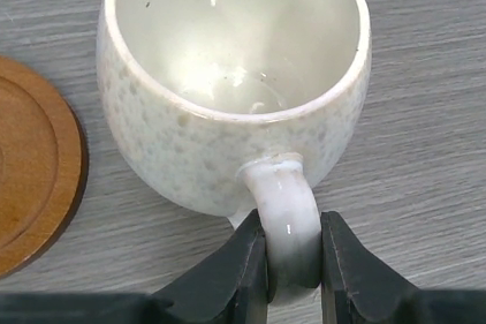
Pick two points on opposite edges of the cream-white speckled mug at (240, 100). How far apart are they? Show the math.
True span: about 8.0 cm
Edge pixels: (97, 65), (353, 129)
Span in pixels = sqrt((353 - 97)^2 + (129 - 65)^2) = 264 px
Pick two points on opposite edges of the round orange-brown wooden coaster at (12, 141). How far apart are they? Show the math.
True span: about 9.6 cm
Edge pixels: (13, 60), (13, 269)
Span in pixels = 269 - 60 = 209 px
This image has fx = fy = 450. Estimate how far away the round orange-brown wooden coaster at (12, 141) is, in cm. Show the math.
Depth = focal length * true span / span in pixels = 450 * 9.6 / 209 = 20.7 cm
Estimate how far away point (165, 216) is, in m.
0.220
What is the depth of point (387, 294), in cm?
7.9
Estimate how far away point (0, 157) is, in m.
0.206
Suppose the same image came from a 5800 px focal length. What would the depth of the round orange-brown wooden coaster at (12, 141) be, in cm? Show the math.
Depth = focal length * true span / span in pixels = 5800 * 9.6 / 209 = 266.4 cm
